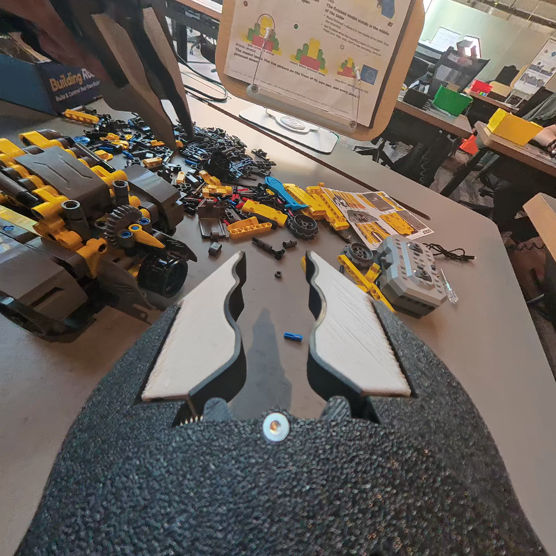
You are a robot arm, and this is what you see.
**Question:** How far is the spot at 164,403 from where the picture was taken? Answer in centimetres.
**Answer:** From where the picture was taken, the spot at 164,403 is about 6.0 cm away.

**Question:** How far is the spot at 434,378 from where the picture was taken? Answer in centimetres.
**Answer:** From where the picture was taken, the spot at 434,378 is about 6.6 cm away.

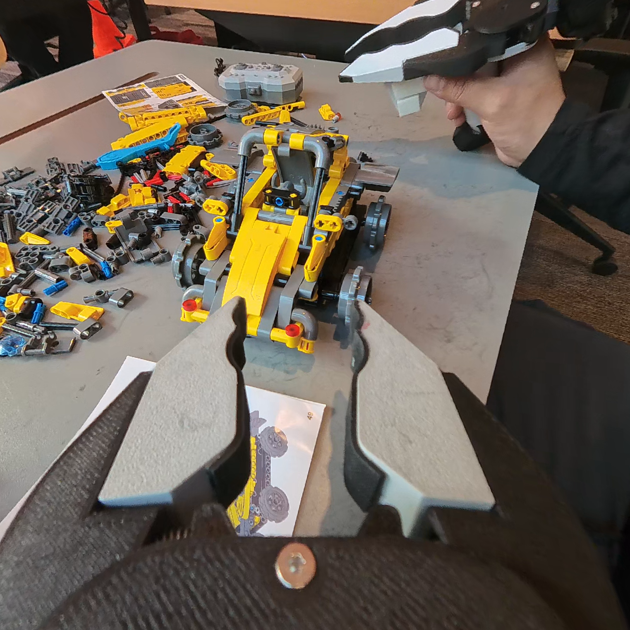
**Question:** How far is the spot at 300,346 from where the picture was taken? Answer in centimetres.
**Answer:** From where the picture was taken, the spot at 300,346 is about 19.1 cm away.

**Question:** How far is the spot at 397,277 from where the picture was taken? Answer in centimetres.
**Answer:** From where the picture was taken, the spot at 397,277 is about 25.3 cm away.

